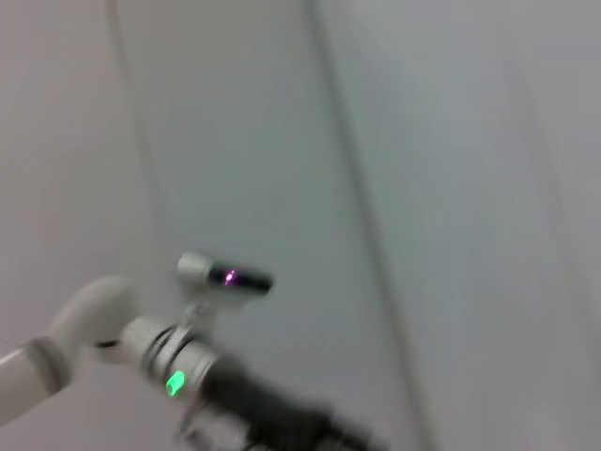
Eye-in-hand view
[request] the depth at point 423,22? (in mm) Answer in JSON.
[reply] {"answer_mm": 679}
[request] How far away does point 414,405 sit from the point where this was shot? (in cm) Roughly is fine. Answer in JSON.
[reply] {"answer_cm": 93}
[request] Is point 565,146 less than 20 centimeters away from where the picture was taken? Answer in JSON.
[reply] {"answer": false}
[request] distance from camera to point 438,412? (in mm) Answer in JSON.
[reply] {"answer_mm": 868}
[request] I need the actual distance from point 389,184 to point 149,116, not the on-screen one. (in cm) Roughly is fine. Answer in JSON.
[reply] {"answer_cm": 40}
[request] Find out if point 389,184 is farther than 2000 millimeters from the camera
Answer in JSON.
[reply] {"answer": false}
